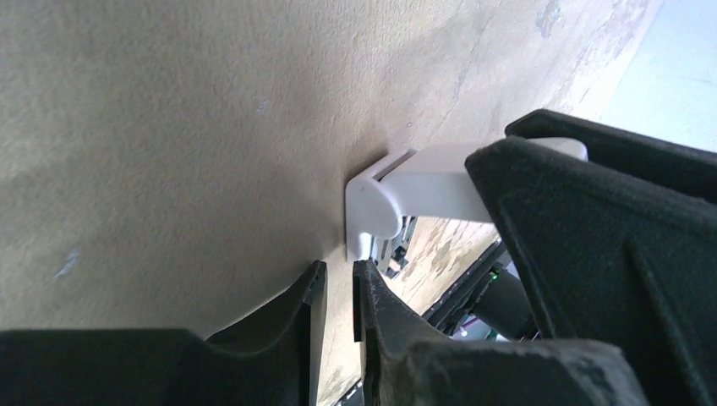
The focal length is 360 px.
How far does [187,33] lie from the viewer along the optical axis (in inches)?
2.75

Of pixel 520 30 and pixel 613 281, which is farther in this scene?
pixel 520 30

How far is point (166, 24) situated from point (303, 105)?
40 millimetres

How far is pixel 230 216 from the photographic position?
0.335ft

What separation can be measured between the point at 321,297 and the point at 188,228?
49 millimetres

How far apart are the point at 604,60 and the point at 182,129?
1.335ft

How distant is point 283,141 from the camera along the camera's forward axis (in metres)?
0.103

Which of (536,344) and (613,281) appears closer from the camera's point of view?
(536,344)

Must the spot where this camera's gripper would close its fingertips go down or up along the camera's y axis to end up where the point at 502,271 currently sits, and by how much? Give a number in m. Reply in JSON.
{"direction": "down", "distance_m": 0.047}

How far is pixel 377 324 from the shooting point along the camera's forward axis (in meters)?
0.082

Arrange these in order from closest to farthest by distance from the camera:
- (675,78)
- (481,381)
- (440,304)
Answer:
(481,381)
(440,304)
(675,78)

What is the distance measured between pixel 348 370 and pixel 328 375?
0.101ft

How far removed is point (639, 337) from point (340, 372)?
211 mm

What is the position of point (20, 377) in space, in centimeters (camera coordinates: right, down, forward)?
(-2.9, 1.4, 3.1)

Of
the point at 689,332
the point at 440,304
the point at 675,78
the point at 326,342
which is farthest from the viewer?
the point at 675,78

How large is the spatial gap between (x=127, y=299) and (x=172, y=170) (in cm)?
3.7

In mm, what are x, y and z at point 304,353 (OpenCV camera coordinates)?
(-14, 35, 87)

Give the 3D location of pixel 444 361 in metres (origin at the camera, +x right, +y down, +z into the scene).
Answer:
(0.007, 0.014, 0.032)

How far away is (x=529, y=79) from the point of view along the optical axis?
225 mm

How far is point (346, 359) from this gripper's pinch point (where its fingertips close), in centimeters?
12.3

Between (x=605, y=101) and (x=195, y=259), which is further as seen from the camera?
(x=605, y=101)

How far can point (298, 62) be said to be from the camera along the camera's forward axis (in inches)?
3.65

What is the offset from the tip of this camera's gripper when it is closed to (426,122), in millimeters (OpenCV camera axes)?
(35, -61, 8)

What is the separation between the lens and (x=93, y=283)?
0.082 meters

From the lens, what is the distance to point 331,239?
149 millimetres

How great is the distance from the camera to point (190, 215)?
92mm

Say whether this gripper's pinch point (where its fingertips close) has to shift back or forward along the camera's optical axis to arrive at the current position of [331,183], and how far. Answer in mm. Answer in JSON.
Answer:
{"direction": "back", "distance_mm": 19}
